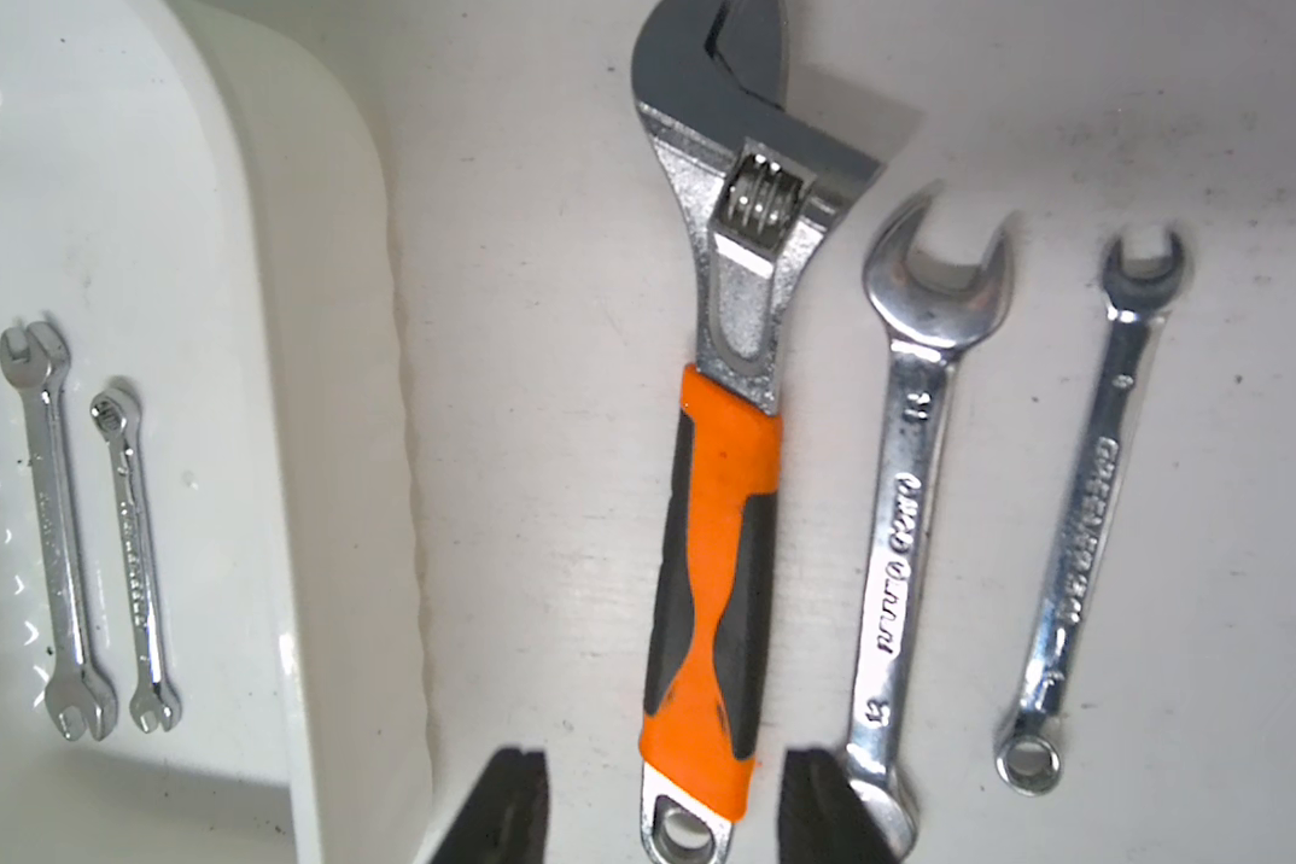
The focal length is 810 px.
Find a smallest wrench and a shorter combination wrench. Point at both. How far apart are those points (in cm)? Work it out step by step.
Smallest wrench: pixel (136, 562), depth ≈ 23.3 cm
Shorter combination wrench: pixel (1093, 514), depth ≈ 17.2 cm
Difference in the image plane ≈ 24.3 cm
Depth difference = 23.3 - 17.2 = 6.1 cm
Distance = √(difference in the image plane² + depth difference²) = √(24.3² + 6.1²) = 25.1 cm
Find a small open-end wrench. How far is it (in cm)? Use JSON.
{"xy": [57, 541], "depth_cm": 23.9}
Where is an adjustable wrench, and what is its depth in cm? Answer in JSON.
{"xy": [714, 514], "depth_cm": 17.9}
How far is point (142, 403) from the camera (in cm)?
22.3
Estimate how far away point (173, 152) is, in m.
0.21
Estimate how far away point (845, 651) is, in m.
0.19
